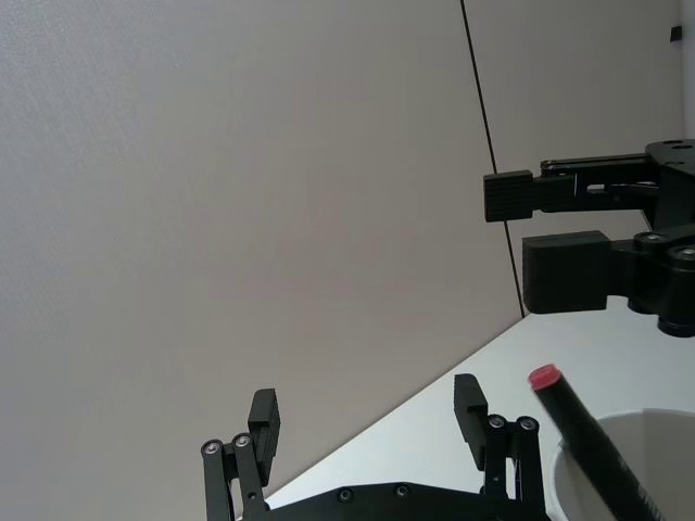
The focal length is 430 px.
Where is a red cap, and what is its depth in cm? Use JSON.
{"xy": [546, 375], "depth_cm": 18.5}
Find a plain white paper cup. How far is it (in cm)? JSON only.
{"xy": [655, 439], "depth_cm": 19.2}
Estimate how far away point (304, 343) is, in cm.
37.4
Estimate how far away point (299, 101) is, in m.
0.346
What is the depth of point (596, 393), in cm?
37.8
